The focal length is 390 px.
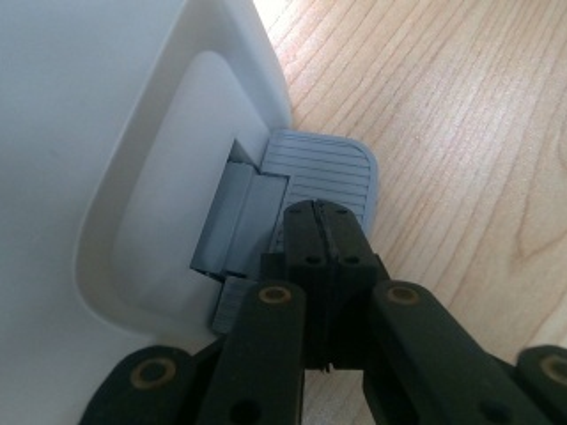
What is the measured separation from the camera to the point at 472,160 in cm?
12.4

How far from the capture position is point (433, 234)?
119mm

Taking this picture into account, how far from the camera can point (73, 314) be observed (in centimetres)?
6.3

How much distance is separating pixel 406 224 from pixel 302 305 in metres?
0.067

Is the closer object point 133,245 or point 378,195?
point 133,245

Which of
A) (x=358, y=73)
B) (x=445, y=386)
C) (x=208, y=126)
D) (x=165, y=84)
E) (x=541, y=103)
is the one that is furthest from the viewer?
(x=358, y=73)

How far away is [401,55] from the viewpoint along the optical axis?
5.76 inches

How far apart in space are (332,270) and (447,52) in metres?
0.108

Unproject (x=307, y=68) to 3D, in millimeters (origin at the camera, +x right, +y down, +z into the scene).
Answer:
(10, -59, 156)

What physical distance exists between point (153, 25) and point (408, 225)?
0.092 metres

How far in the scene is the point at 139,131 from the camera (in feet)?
0.225

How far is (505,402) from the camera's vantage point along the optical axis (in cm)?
4.8

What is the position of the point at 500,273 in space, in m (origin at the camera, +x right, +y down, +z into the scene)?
(0.062, 0.017, 0.110)

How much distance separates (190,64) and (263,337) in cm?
5.9

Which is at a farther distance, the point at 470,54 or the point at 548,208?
the point at 470,54

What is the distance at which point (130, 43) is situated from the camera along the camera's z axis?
6.2 centimetres

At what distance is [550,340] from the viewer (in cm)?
10.1

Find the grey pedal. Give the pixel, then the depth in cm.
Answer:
[323, 174], 10.8 cm
